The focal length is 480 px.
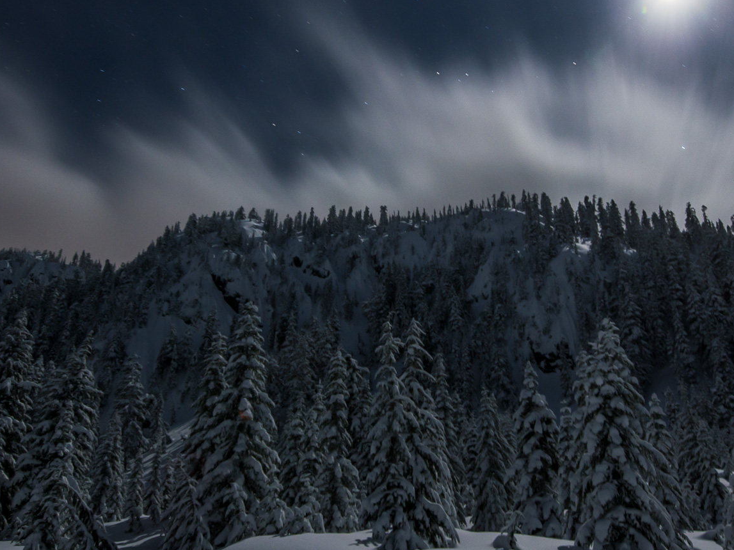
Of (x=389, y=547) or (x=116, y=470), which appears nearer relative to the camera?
(x=389, y=547)

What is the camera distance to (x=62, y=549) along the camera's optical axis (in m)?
25.8

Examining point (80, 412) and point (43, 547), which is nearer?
point (43, 547)

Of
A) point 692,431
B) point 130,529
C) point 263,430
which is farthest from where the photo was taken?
point 130,529

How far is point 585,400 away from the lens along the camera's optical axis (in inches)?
668

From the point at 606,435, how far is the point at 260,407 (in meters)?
16.9

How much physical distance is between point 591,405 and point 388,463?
8444 mm

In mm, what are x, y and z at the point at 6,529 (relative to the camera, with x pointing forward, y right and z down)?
(31979, -21979, 15686)

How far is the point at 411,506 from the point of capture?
19370 millimetres

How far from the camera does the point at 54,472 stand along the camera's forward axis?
1052 inches

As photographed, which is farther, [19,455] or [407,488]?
[19,455]

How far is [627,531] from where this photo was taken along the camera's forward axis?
48.2ft

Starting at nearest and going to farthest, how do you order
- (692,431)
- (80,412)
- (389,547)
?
(389,547), (80,412), (692,431)

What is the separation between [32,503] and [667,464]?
98.3 ft

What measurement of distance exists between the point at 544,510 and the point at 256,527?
1545cm

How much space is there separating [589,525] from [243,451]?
16194mm

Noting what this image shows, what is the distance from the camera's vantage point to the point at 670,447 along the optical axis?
32596 mm

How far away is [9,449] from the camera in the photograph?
31.5m

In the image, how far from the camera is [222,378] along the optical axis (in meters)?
27.0

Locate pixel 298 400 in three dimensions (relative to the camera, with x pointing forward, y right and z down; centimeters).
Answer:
(3556, -479, 918)

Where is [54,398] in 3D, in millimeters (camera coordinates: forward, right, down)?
(29686, -18015, 7244)

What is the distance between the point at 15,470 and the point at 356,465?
23189 millimetres

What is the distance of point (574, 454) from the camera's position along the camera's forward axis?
22.8 meters
